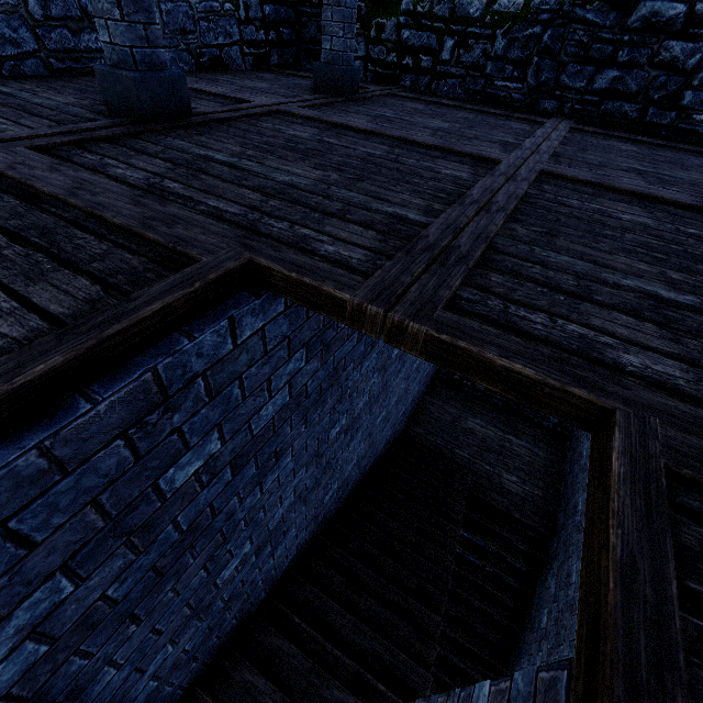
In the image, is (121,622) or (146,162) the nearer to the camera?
(121,622)

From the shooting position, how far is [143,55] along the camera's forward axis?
2.94 metres

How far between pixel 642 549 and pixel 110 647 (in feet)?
7.56

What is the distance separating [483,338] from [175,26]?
7373mm

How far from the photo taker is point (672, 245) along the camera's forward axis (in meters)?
2.22

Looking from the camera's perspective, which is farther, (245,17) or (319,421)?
(245,17)

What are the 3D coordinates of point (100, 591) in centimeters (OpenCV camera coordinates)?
(-107, 102, 150)

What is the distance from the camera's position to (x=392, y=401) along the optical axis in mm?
6121

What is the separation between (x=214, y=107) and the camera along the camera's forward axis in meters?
4.02

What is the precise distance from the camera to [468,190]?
266 centimetres

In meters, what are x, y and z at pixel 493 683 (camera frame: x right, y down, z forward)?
(0.51, 1.19, 1.26)

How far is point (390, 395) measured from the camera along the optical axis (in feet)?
18.7

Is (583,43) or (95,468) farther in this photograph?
(583,43)

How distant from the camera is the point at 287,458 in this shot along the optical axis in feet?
9.16

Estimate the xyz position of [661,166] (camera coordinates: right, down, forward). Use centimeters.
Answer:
(345, -206, 390)

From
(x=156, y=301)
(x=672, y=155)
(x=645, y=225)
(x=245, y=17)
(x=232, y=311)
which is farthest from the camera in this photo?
(x=245, y=17)

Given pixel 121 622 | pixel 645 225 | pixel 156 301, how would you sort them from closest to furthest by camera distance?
pixel 156 301 < pixel 121 622 < pixel 645 225

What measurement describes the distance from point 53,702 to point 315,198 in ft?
9.26

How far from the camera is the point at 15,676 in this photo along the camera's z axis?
4.22 ft

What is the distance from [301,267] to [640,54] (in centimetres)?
698

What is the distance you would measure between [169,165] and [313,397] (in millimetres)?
1950

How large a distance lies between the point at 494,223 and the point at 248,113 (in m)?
3.17

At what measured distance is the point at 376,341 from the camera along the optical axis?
3650 millimetres
